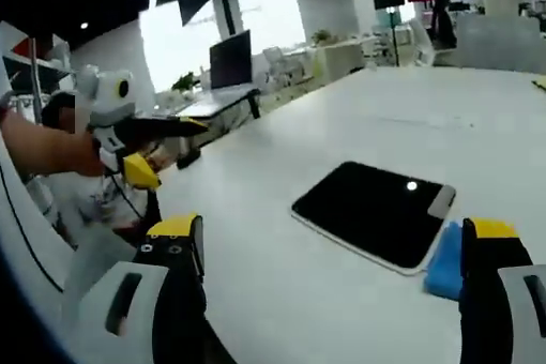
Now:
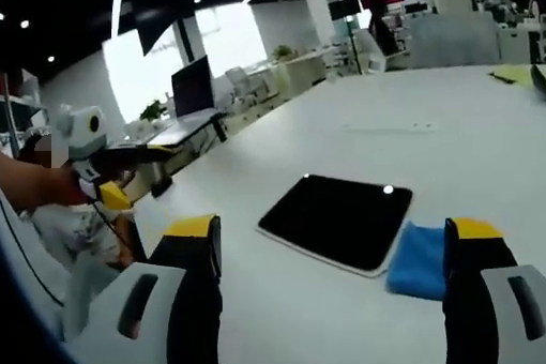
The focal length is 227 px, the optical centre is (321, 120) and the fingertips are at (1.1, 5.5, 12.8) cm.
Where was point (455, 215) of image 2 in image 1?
[479, 215]
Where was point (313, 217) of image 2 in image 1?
[350, 206]
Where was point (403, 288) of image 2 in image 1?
[440, 290]
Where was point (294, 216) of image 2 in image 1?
[330, 203]
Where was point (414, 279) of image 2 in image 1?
[452, 282]
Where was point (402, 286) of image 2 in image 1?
[439, 288]
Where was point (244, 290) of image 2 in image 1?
[274, 275]
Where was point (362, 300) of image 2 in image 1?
[395, 298]
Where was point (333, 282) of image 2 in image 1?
[366, 275]
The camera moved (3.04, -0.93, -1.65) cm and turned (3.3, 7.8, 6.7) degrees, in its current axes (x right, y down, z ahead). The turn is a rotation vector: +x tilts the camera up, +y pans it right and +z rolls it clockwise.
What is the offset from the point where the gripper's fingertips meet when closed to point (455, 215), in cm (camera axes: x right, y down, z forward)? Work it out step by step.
In image 1: (479, 215)
Lens distortion: too large to triangulate
Depth ≈ 26.0 cm
Right of the camera ≈ 18.9 cm
Down from the camera ≈ 13.5 cm
From the fingertips = (right, down, depth) − fingertips = (18.9, 13.5, 26.0) − (1.1, 5.5, 12.8) = (17.8, 8.0, 13.2) cm
Would closing now pinch that exact spot? no
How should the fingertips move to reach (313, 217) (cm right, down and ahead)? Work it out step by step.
In image 1: (350, 206)
Lens distortion: too large to triangulate
Depth ≈ 34.5 cm
Right of the camera ≈ -1.4 cm
Down from the camera ≈ 15.8 cm
From the fingertips = (right, down, depth) − fingertips = (-1.4, 15.8, 34.5) − (1.1, 5.5, 12.8) = (-2.5, 10.3, 21.7) cm
Would closing now pinch that exact spot? no
